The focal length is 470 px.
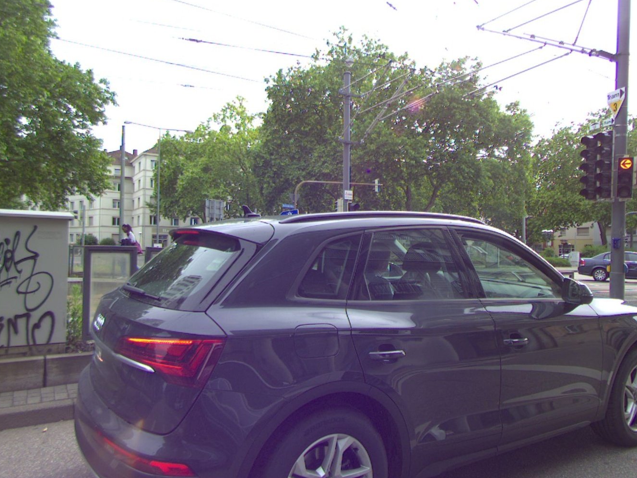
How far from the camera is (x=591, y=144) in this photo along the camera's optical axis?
9974 mm

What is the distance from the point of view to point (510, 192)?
4331cm

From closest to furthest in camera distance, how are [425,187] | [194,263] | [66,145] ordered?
1. [194,263]
2. [66,145]
3. [425,187]

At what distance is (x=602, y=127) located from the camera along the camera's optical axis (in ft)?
33.0

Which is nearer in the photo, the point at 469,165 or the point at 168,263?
the point at 168,263

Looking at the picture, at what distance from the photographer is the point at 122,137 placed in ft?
102

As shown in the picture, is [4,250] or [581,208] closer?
[4,250]

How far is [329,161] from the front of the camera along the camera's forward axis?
140 ft

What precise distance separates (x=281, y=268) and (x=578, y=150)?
33.8 feet

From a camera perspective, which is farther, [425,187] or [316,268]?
[425,187]

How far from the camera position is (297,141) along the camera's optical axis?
1837 inches

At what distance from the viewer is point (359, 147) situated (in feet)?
124

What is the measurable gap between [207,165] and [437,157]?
35133 mm

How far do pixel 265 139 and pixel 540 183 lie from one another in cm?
5162

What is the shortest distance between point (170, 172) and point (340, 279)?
2485 inches

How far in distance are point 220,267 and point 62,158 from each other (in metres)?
32.5

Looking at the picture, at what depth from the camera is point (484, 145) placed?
4856 cm

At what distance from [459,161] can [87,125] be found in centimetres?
2972

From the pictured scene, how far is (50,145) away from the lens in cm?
2967

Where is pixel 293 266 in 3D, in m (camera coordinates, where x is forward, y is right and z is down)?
(2.27, -0.12, 0.13)

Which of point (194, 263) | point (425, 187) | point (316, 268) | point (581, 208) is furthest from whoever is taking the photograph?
point (581, 208)

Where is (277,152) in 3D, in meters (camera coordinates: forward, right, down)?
(45.31, -4.01, -8.00)

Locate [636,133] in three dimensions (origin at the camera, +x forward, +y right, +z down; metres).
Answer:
(61.48, 40.42, -12.87)
